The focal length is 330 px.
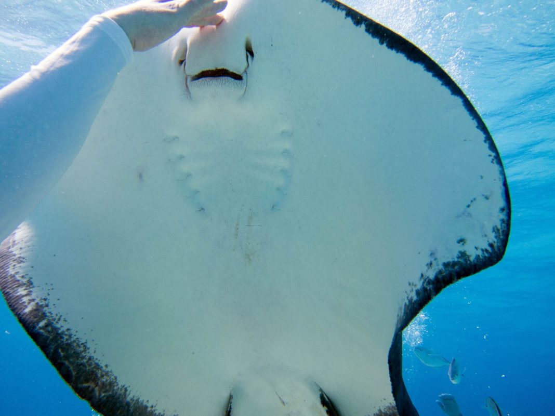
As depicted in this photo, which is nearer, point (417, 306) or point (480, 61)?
point (417, 306)

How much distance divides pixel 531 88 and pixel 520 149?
3.00m

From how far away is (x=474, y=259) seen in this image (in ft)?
5.26

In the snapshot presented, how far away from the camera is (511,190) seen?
13758 mm

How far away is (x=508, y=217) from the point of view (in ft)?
5.15

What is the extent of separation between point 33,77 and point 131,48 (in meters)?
0.38

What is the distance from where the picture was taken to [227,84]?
1506 millimetres

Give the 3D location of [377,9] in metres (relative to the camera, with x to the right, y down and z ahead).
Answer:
(1.95, -3.89, 6.53)

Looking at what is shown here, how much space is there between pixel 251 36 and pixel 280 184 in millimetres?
737

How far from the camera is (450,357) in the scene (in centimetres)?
4900

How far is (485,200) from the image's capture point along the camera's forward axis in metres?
1.56

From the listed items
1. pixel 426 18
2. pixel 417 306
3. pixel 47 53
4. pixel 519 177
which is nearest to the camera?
pixel 417 306

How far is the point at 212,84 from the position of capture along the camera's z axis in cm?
150

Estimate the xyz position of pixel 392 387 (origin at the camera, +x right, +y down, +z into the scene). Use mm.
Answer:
(619, 972, 1804)

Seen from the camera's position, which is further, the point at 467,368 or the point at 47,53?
the point at 467,368

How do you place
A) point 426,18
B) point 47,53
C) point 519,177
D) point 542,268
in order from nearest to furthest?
point 426,18 → point 47,53 → point 519,177 → point 542,268

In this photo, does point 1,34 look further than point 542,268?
No

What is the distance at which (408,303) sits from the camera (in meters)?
1.72

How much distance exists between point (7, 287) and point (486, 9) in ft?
28.5

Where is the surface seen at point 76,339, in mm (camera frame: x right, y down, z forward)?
(-1047, 685, 1739)

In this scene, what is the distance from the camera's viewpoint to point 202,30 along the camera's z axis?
1.42 meters

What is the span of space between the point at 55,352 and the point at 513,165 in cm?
1482

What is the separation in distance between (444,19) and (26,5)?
838 cm
